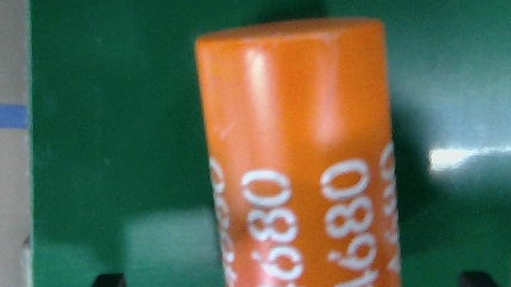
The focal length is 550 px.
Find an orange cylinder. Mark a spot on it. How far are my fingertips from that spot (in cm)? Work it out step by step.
Where the fingertips would meet: at (294, 280), depth ≈ 16.0 cm
Orange cylinder: at (294, 90), depth ≈ 11.8 cm
Ahead = object depth - fingertip depth = 11.8 - 16.0 = -4.2 cm
Right of the fingertips ≈ -0.3 cm
Down from the fingertips ≈ -5.6 cm
Distance = sqrt(ahead^2 + right^2 + down^2) = sqrt((-4.2)^2 + (-0.3)^2 + (-5.6)^2) = 7.0 cm
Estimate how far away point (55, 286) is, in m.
0.16
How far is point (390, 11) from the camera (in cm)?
15.4
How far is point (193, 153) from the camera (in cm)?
15.8
